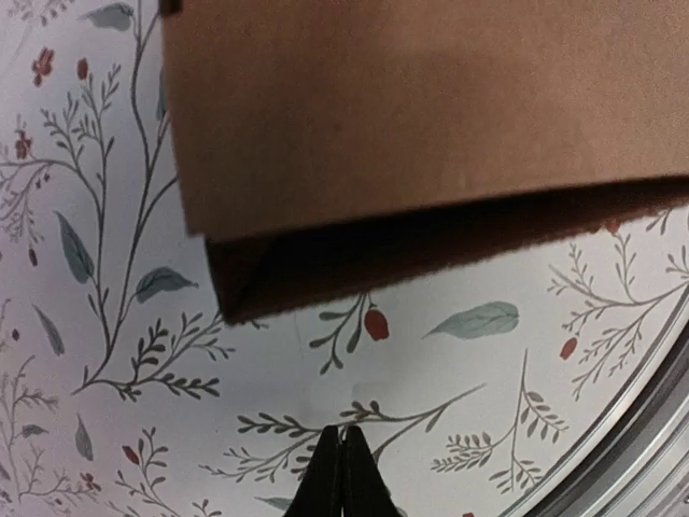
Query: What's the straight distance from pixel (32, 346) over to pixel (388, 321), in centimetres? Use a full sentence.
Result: The distance separating pixel (32, 346) and pixel (388, 321) is roughly 16.7 cm.
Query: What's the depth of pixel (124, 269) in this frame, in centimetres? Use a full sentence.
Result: The camera's distance to pixel (124, 269) comes out to 11.8 cm.
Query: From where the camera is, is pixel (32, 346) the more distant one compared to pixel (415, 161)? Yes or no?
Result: Yes.
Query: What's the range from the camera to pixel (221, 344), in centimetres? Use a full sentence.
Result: The distance between the lens and pixel (221, 344) is 11.9 cm.
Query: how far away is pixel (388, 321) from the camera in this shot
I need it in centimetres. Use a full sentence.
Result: From the viewpoint of this photo, pixel (388, 321) is 11.3 cm away.
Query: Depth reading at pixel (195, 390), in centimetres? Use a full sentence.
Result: From the look of it, pixel (195, 390) is 12.4 cm from the camera.
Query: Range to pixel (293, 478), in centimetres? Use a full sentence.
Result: From where the picture was taken, pixel (293, 478) is about 12.7 cm away.
